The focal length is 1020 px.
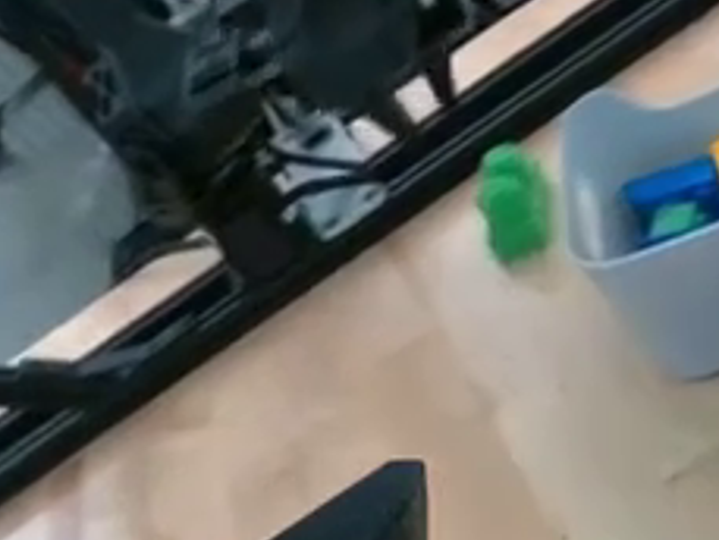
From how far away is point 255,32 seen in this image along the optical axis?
502 millimetres

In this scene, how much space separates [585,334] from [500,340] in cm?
5.1

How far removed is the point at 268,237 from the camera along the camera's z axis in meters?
0.658

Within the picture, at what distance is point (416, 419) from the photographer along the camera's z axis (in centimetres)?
51.4

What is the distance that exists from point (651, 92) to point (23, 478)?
18.53 inches

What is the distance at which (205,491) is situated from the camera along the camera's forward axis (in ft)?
1.880

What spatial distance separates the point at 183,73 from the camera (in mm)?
584

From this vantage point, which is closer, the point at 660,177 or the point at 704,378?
the point at 704,378

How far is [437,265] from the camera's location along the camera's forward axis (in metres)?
0.607

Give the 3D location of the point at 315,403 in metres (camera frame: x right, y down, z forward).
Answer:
(-0.022, 0.075, 0.574)

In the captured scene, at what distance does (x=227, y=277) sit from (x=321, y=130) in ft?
0.481

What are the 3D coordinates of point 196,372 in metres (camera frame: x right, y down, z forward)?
(-0.102, 0.067, 0.676)

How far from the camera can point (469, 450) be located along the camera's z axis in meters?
0.473

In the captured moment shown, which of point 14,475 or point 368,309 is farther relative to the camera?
point 14,475

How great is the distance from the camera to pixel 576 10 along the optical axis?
0.702 m

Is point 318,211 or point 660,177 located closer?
point 660,177

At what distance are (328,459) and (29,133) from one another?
2.548 metres

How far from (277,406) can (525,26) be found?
36.1cm

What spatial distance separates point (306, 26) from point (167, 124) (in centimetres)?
18.5

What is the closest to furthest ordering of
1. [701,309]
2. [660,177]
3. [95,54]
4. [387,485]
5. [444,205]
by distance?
1. [387,485]
2. [701,309]
3. [660,177]
4. [95,54]
5. [444,205]

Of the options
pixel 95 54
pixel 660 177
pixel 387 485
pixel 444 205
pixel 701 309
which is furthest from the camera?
pixel 444 205

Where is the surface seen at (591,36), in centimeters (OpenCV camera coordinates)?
(16.1, -16.1, 68.6)

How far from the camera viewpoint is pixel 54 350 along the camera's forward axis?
2.628 ft
